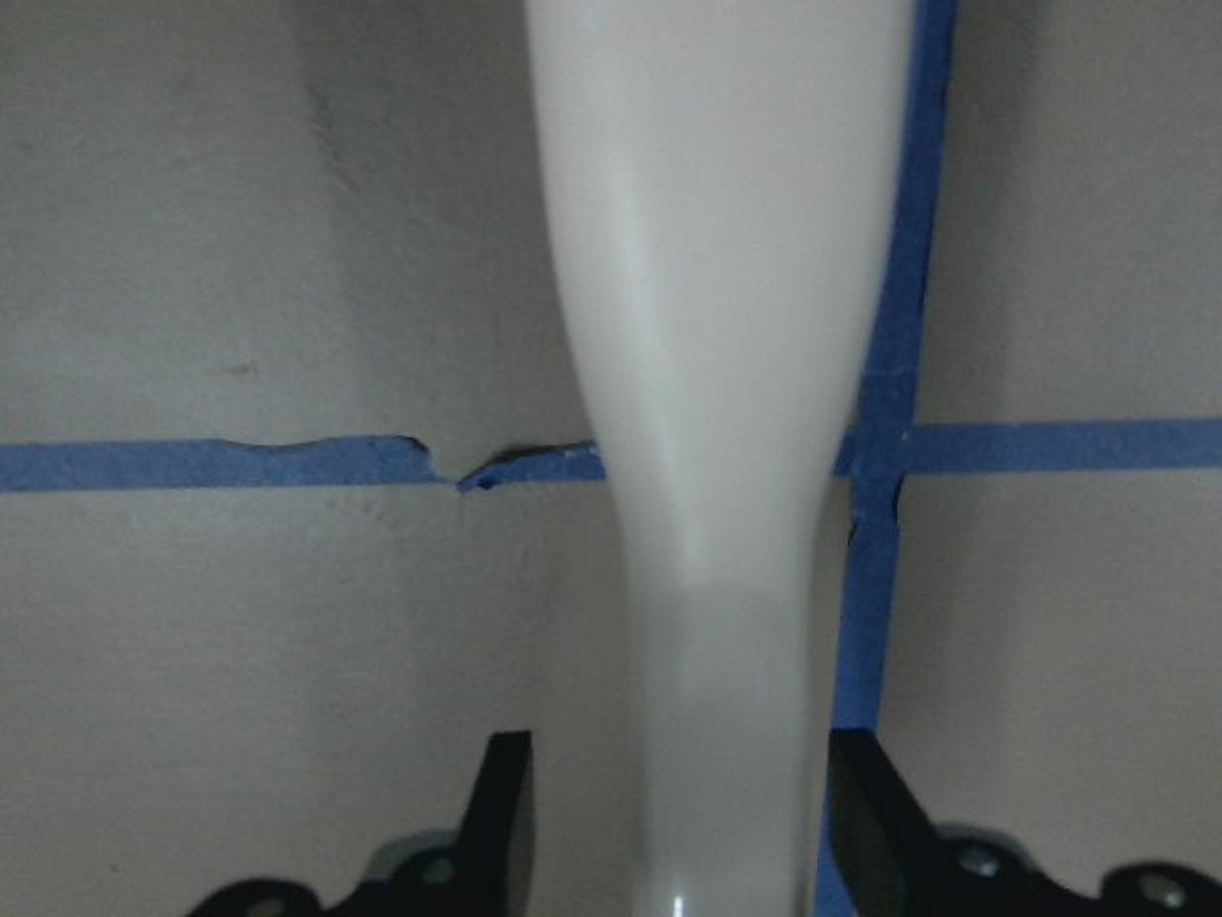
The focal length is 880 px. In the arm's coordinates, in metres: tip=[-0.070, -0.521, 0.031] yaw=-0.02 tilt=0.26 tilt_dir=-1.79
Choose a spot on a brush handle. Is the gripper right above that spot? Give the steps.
Brush handle: at (718, 134)
Where the gripper would land: (682, 784)
Offset right in the image ~ 0.003 m
Offset up in the image ~ 0.110 m
Image right, in the arm's axes = (cos(yaw), sin(yaw)) = (cos(-0.02), sin(-0.02)) = (1.000, -0.020)
Image up, in the arm's axes = (-sin(yaw), cos(yaw)) = (0.020, 1.000)
Move = offset right * image right + offset up * image up = 0.003 * (1.000, -0.020) + 0.110 * (0.020, 1.000) = (0.005, 0.110) m
New position = tip + move = (-0.070, -0.521) + (0.005, 0.110) = (-0.065, -0.411) m
Length of the move = sqrt(0.005**2 + 0.110**2) = 0.110 m
Lined up (within 0.02 m)? 0.110 >= 0.02, so no
